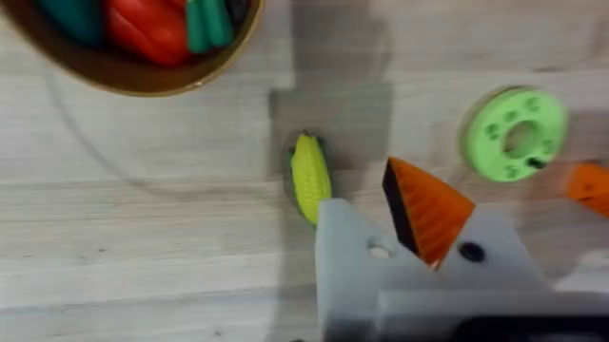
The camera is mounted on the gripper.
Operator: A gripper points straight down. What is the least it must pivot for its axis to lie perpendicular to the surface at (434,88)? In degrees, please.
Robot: 0°
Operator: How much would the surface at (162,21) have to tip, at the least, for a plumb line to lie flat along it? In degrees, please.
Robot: 76°
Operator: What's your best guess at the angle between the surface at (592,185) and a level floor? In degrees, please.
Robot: 64°
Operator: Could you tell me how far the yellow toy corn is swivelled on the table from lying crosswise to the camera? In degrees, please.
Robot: 83°
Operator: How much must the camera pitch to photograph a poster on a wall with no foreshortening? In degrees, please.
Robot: 73°
